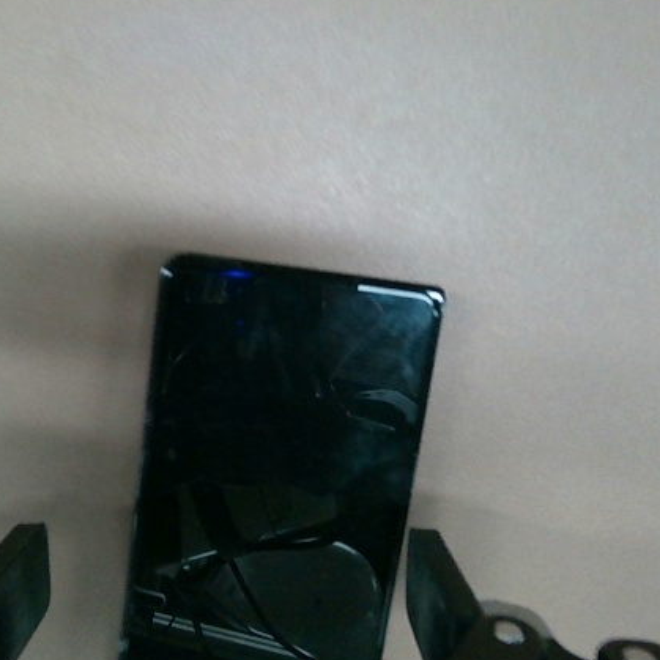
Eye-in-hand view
[INFO] sideways and up-down end effector shift to the black phone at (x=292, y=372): Right: 0.015 m / up: 0.048 m
